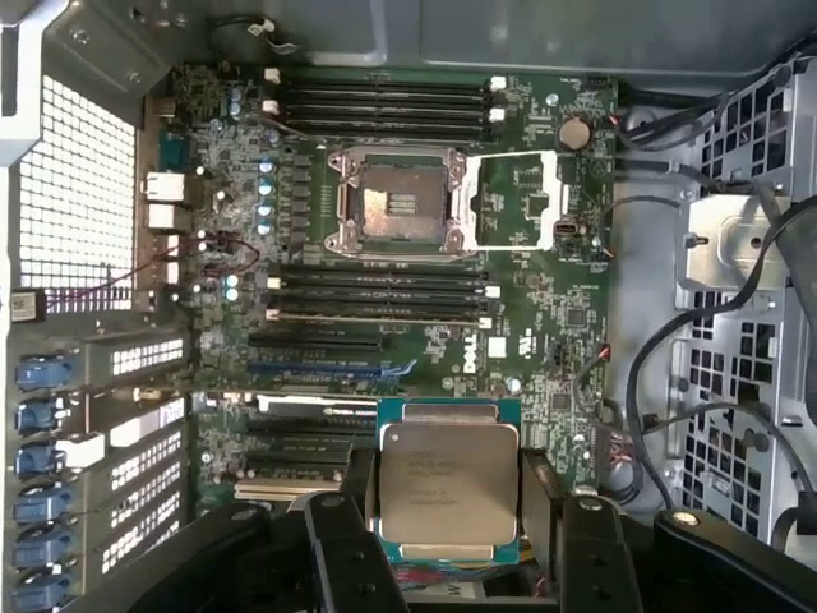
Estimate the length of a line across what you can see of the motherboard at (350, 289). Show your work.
Actual span ≈ 28.4 cm
Edges: (191, 285), (607, 296)
Apparent span = sqrt((607 - 191)^2 + (296 - 285)^2) = 416 px
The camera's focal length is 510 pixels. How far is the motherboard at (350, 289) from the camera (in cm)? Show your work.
Distance from the camera = focal length * actual span / apparent span = 510 * 28.4 / 416 = 34.8 cm
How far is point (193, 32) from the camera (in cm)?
30.3
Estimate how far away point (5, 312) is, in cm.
19.7
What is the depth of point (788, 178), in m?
0.265
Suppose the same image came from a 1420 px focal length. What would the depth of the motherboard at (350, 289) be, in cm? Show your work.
Distance from the camera = focal length * actual span / apparent span = 1420 * 28.4 / 416 = 96.9 cm
